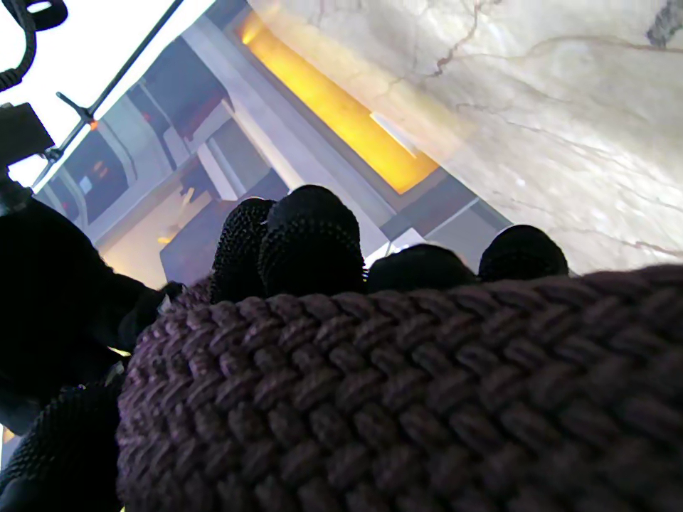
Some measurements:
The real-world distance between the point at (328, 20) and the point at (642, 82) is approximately 14.4 inches.
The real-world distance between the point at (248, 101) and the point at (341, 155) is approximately 11.1 inches.
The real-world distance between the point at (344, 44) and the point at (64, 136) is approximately 34.1 inches.
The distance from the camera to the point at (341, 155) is 23.7 inches.
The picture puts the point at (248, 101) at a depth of 30.0 inches.
